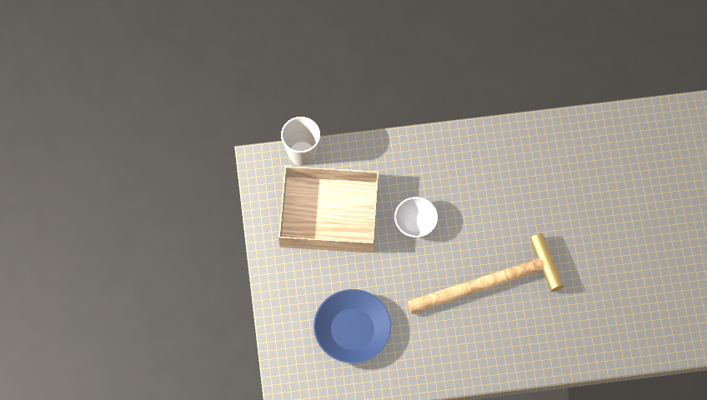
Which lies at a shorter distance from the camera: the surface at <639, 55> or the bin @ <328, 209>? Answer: That's the bin @ <328, 209>.
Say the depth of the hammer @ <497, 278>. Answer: Its depth is about 11.6ft.
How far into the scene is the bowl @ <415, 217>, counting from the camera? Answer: About 11.8ft from the camera.
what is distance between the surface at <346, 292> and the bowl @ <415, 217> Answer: Roughly 0.7ft in a straight line.
